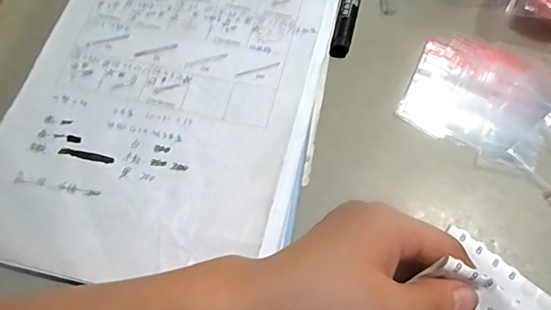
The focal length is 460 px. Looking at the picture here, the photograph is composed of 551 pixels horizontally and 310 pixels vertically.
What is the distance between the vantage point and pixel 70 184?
0.32 meters

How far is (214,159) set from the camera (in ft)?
1.09

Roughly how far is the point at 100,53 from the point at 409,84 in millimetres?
243

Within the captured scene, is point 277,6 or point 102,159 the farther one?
point 277,6

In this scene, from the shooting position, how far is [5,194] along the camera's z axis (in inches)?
12.65

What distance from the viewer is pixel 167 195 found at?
0.32 m

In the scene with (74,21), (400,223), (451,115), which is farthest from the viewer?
(74,21)

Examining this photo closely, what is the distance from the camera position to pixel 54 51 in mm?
366

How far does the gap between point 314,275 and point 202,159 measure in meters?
0.14

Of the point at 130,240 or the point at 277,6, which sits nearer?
the point at 130,240

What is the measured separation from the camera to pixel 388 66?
0.37 meters

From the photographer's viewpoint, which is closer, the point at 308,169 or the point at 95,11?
the point at 308,169

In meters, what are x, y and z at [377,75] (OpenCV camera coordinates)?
(0.081, -0.063, 0.364)

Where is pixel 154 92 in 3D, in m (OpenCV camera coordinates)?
(-0.092, -0.048, 0.353)

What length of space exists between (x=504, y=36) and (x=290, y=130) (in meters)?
0.19

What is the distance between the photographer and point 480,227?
31.4 cm

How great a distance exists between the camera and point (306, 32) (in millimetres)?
366

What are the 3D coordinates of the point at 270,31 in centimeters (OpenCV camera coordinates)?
(-0.4, -9.9, 36.9)

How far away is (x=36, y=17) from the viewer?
0.38 m

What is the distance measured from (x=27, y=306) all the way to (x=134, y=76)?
0.18 metres

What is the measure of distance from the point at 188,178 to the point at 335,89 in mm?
131

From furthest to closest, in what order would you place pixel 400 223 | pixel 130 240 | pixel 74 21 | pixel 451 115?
pixel 74 21, pixel 451 115, pixel 130 240, pixel 400 223

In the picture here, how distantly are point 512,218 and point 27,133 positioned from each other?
0.35 meters
